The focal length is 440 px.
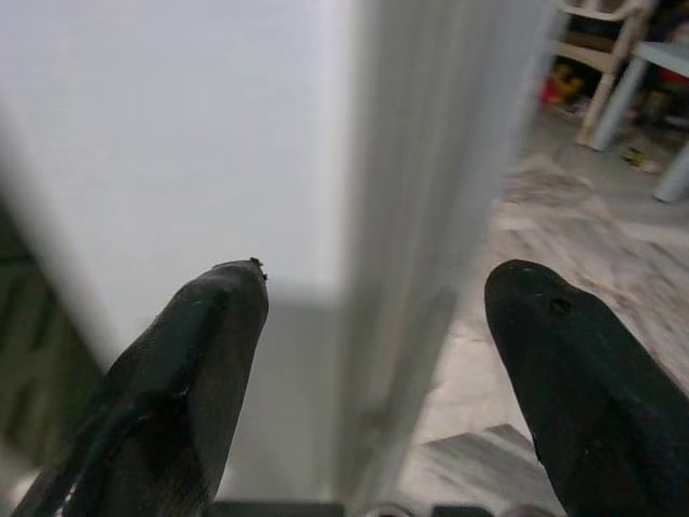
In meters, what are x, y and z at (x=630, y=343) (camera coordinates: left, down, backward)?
(-0.043, 0.013, -0.066)

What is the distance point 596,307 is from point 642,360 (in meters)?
0.01

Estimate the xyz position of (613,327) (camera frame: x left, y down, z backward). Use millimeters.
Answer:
(-42, 11, -68)

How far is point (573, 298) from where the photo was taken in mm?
77

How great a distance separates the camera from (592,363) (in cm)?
6.4

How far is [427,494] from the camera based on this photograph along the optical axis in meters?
0.80

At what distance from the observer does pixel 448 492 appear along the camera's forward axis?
0.80m

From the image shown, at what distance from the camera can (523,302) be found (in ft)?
0.27

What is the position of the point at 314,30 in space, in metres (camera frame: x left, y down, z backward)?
(0.006, -0.044, -0.083)

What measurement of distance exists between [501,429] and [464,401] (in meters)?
0.09

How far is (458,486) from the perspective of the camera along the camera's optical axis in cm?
80.9

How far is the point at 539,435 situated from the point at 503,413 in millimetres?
900

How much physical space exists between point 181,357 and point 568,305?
0.210ft

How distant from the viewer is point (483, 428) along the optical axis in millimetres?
868

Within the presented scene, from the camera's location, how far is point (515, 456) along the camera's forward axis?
0.84 m

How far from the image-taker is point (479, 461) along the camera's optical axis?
0.84 meters

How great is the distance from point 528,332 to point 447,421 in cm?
86.5
